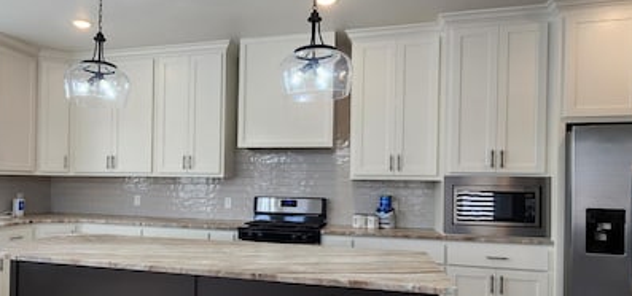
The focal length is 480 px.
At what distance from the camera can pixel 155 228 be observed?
3.97 meters

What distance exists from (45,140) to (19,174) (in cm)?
40

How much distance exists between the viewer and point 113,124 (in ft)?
14.4

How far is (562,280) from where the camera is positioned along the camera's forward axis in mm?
3434

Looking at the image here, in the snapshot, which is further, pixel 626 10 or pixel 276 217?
pixel 276 217

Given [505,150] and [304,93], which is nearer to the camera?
[304,93]

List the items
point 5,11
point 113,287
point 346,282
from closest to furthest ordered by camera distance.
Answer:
point 346,282, point 113,287, point 5,11

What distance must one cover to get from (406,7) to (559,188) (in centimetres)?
162

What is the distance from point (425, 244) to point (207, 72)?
2.32m

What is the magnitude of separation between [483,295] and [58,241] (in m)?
2.83

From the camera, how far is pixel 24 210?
4389mm

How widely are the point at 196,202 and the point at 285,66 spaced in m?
2.59

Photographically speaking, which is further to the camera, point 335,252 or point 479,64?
point 479,64

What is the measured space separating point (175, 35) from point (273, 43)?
0.84 meters

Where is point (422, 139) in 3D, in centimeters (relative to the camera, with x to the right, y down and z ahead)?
(80, -6, 394)

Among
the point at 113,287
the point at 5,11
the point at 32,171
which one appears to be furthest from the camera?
the point at 32,171

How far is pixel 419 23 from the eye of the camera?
3.94 metres

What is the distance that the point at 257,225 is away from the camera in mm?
3877

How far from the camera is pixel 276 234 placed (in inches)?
146

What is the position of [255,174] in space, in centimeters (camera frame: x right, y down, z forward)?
(-58, 25, 450)

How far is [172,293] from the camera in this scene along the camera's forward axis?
2.11m

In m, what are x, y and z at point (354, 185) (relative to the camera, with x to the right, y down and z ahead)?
(0.32, 0.33, 4.34)

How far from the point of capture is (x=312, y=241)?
3.67m
